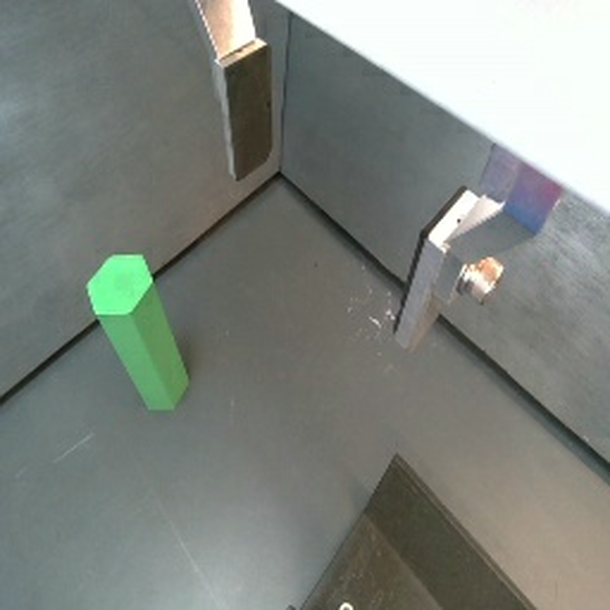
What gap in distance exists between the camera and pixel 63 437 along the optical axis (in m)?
0.294

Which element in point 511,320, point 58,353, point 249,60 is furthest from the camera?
point 58,353

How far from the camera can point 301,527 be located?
264 mm

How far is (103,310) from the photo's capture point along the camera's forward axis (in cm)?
22.5

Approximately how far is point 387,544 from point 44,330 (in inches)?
11.93

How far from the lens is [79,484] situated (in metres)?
0.277

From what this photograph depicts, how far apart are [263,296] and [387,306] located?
0.386 ft

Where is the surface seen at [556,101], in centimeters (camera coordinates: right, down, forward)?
(4.4, -2.6, 6.3)

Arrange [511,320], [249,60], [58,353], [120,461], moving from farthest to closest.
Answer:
[58,353]
[511,320]
[120,461]
[249,60]

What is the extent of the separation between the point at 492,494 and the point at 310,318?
0.179m

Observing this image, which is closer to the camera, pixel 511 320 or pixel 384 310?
pixel 511 320

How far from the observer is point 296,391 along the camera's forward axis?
31.2 centimetres

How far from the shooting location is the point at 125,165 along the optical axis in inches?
13.44

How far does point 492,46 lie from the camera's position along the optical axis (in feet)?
0.216

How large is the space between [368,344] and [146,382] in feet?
0.607

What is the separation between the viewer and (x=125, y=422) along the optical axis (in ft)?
0.982

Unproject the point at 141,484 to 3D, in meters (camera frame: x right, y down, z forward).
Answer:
(-0.117, 0.099, 0.277)

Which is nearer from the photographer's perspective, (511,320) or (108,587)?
(108,587)

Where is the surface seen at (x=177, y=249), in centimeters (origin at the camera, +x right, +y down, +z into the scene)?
(-12.1, -4.4, 37.5)

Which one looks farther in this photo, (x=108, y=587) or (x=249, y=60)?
(x=108, y=587)

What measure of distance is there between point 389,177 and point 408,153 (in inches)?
0.96

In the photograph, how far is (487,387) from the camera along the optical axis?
1.032 feet

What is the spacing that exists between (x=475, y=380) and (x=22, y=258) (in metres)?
0.387
